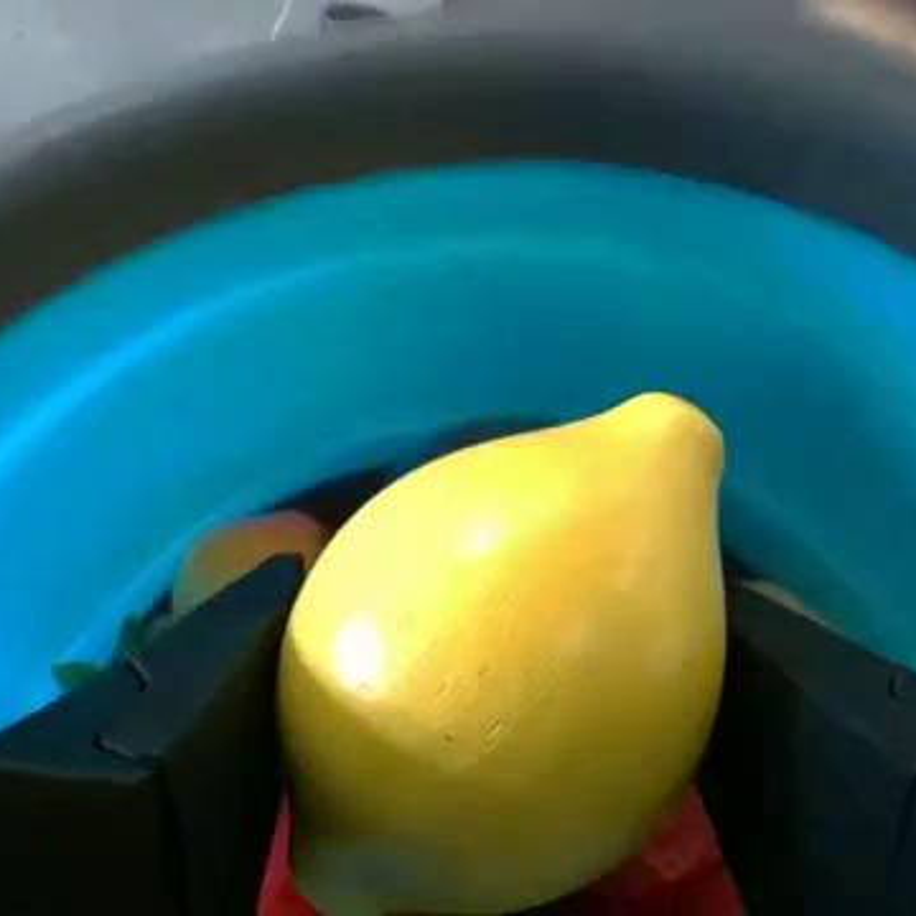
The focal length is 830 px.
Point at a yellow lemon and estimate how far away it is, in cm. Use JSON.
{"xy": [505, 647], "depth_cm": 7.6}
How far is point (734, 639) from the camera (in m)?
0.084
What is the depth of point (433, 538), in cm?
8.2
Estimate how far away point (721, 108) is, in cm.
9.8
